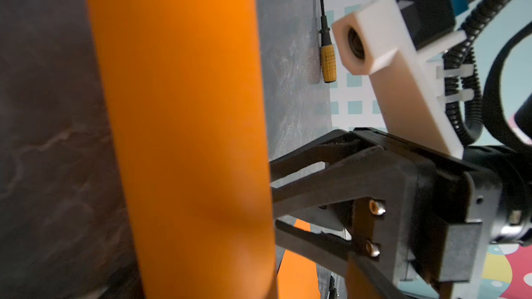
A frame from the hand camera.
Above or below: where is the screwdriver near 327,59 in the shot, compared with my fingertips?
above

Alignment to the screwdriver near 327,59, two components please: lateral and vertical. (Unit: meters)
right 0.129 / up 0.020

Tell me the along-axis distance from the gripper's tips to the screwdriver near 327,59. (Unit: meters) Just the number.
0.330

